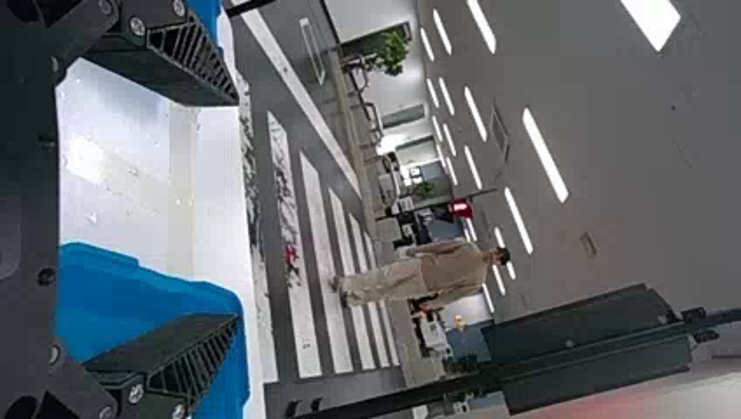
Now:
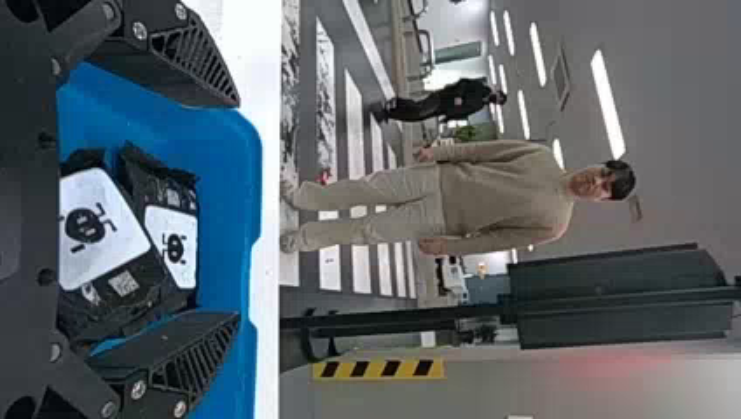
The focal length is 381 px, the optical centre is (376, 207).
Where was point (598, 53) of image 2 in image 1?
[527, 111]
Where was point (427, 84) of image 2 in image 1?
[379, 149]
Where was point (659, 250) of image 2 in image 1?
[614, 295]
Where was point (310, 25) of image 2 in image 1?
[262, 119]
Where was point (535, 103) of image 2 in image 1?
[481, 157]
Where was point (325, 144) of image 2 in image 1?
[288, 227]
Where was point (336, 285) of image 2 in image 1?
[316, 370]
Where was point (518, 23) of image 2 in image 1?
[453, 87]
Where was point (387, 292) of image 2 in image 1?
[369, 365]
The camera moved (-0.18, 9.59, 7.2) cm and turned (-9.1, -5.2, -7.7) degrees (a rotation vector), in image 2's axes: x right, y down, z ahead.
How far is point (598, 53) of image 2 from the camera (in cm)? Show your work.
In image 1: (527, 111)
Lens distortion: small
With the camera's turn undone = (527, 111) rotated by (9.1, 5.2, 7.7) degrees = (595, 64)
Shift in y = 64 - 53 = 11 px
Pixels from centre = 64 - 207 = -143 px
Depth = (focal length * move down - pixels from centre * move ahead) / shift = (381 * 9.59 - (-143) * 7.2) / 11 = (3653.79 - (-1029.6)) / 11 = 4683.39 / 11 = 425.8 cm
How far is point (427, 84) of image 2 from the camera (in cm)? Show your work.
In image 1: (379, 149)
Lens distortion: small
With the camera's turn undone = (379, 149) rotated by (9.1, 5.2, 7.7) degrees = (427, 88)
Shift in y = 88 - 84 = 4 px, too small to triangulate
Depth by eye: about 712.6 cm
